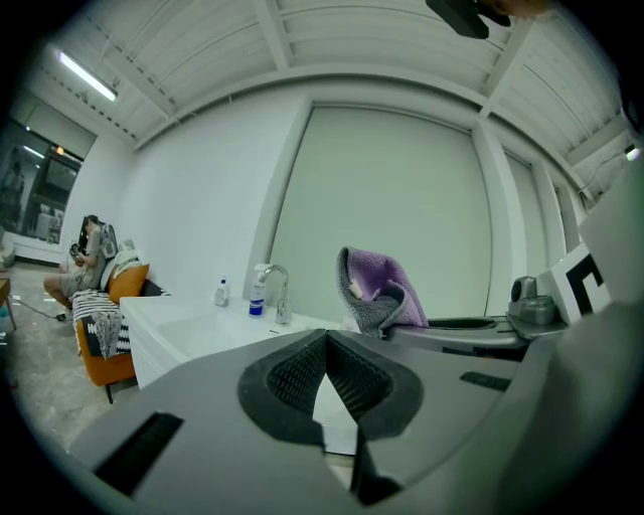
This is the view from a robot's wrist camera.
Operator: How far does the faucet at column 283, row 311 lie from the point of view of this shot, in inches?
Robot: Roughly 24.1in from the viewpoint.
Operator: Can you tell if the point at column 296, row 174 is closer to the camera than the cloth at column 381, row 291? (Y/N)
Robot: N
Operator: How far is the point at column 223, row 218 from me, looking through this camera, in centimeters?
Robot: Looks like 82.7cm.
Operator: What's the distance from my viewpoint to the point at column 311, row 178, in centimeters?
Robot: Looks like 98.4cm.
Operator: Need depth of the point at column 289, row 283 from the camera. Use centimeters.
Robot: Roughly 89.6cm from the viewpoint.
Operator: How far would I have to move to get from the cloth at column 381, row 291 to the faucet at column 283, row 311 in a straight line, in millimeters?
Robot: Estimated: 565mm.
